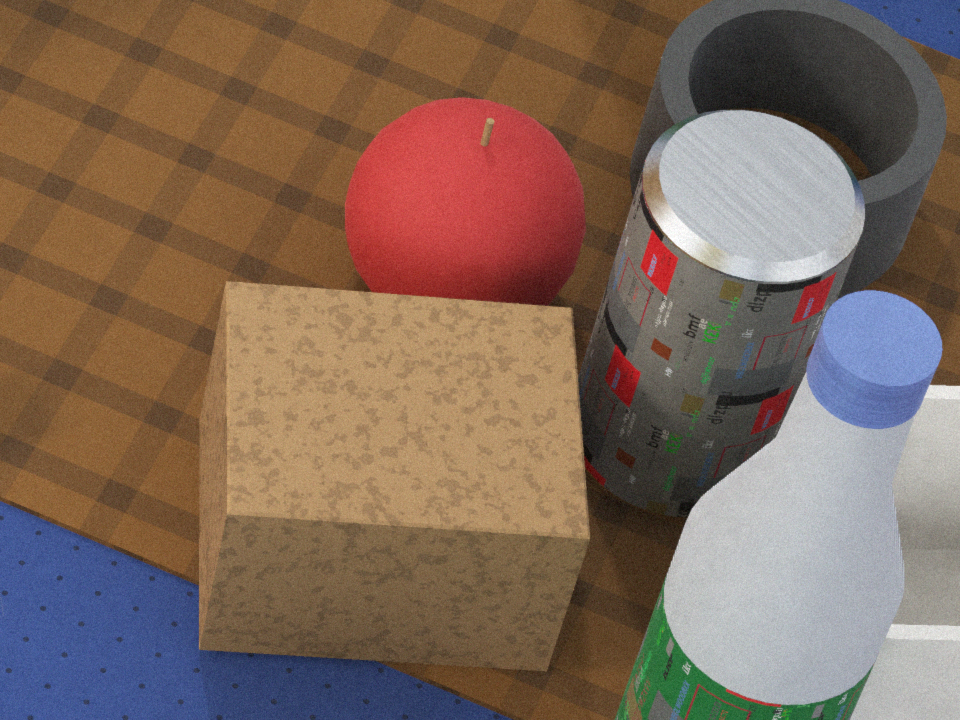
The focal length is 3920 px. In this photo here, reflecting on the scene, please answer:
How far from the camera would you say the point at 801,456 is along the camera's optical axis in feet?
3.21

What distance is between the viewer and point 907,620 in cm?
119.4

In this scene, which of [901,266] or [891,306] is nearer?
[891,306]

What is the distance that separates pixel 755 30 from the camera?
4.240ft

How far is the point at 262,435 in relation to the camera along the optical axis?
1.11 meters

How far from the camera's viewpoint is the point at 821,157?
45.06 inches

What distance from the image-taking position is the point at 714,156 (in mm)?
1137

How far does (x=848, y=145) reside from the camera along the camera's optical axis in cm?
132.0

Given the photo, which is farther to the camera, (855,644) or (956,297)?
(956,297)

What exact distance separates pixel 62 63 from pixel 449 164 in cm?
16.1

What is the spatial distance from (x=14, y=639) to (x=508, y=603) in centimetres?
14.4

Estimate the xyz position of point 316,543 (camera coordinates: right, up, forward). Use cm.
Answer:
(-4.6, -5.2, 110.7)

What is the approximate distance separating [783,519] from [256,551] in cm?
18.2

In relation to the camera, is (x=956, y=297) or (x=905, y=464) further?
(x=956, y=297)

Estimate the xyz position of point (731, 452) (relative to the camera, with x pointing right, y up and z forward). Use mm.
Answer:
(76, -28, 1180)

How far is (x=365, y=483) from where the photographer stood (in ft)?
3.64

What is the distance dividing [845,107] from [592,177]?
0.09m
